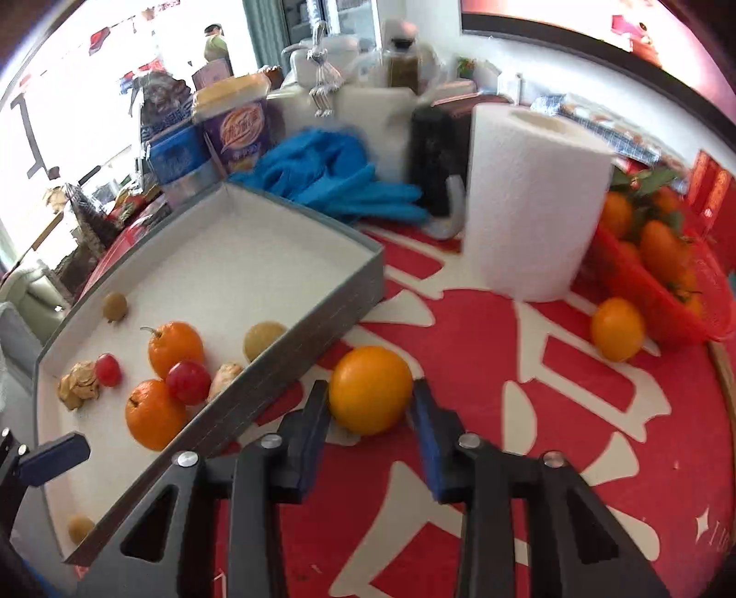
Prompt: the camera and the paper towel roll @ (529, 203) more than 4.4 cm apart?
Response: Yes

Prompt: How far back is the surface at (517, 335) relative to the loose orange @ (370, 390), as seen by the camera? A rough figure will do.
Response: 3 cm

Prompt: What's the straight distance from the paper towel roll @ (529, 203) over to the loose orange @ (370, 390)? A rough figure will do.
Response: 10 cm

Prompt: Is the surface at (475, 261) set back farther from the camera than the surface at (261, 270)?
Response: No

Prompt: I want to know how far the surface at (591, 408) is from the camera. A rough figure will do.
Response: 10 cm

